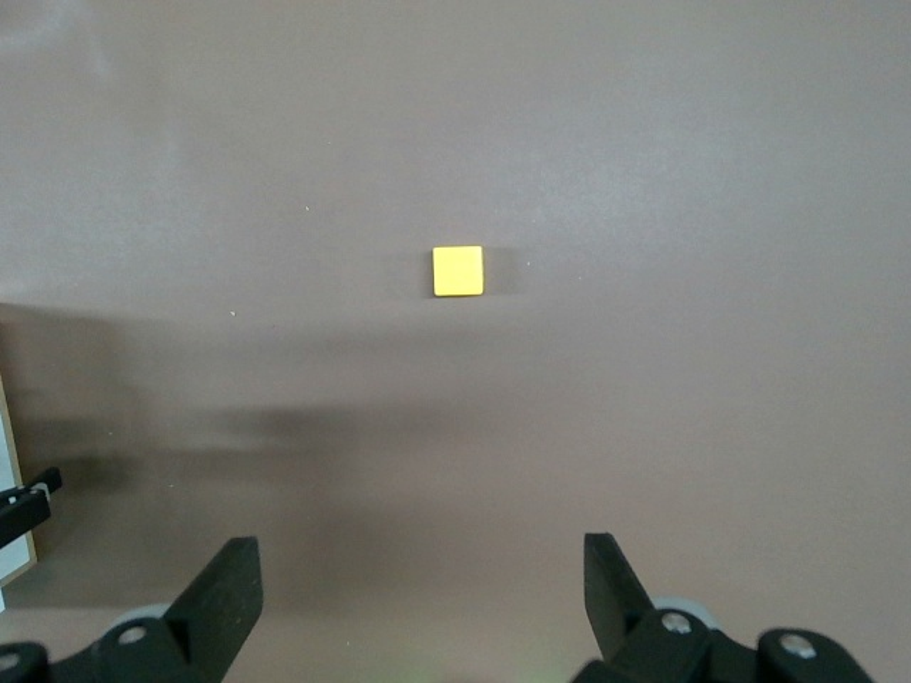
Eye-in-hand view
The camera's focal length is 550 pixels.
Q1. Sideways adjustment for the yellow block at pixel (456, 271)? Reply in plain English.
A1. Probably 12 mm right.

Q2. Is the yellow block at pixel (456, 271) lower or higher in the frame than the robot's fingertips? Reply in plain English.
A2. The yellow block at pixel (456, 271) is higher in the frame.

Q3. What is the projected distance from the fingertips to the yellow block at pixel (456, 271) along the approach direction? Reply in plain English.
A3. Roughly 437 mm.

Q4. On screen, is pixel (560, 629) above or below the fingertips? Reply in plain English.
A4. In the photo, pixel (560, 629) is below the fingertips.

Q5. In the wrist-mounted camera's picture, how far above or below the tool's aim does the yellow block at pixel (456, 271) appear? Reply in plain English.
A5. You need 87 mm up.

